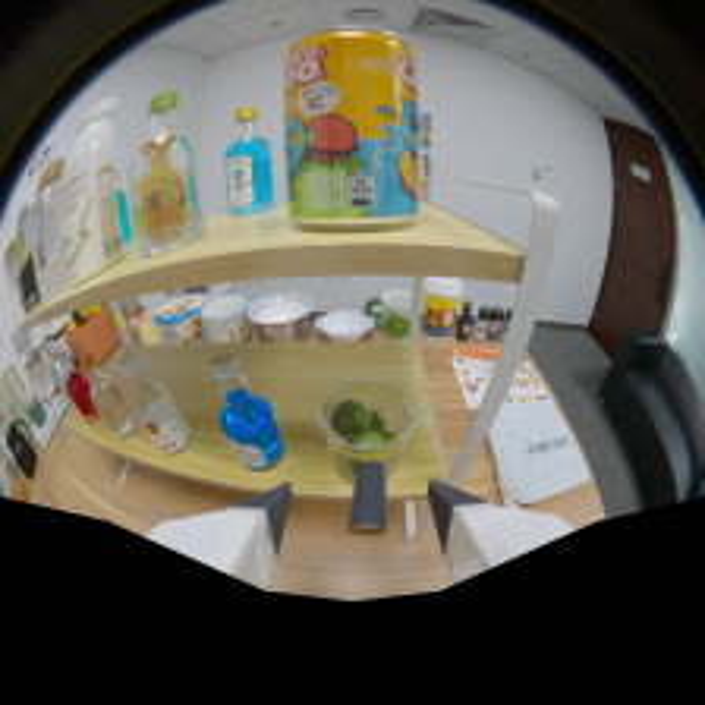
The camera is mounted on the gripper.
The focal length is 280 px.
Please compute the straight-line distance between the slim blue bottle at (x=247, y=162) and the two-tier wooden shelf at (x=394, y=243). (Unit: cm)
About 15.9 cm
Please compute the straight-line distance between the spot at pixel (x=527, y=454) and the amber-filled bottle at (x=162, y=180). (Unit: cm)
About 49.3 cm
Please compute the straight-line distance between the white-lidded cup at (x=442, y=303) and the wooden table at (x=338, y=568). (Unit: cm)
About 51.0 cm
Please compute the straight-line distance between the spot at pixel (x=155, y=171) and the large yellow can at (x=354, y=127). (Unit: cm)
About 9.0 cm
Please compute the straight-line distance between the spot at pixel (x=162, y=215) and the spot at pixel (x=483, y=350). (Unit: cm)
About 63.2 cm
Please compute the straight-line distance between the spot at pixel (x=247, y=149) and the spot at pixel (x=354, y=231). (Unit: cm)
About 14.2 cm
